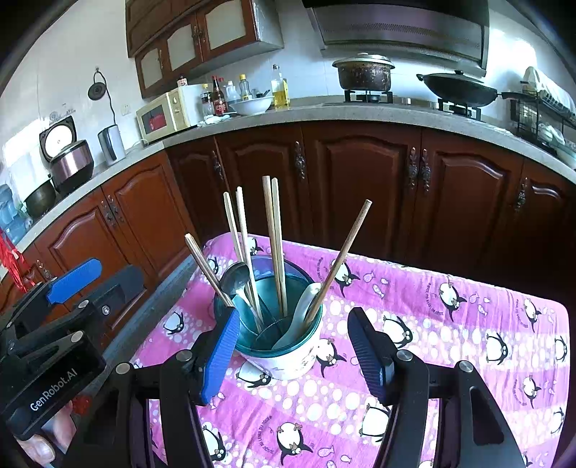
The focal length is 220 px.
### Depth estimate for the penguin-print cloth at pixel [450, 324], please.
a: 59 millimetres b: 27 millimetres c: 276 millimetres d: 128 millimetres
c

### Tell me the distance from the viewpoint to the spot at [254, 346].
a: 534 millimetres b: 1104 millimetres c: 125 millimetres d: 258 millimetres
d

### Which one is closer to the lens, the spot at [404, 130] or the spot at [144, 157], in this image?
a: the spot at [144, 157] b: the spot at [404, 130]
b

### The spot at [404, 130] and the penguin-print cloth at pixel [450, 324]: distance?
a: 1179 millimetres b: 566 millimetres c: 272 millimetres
b

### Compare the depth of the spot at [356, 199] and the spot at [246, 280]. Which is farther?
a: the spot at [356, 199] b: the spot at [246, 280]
a

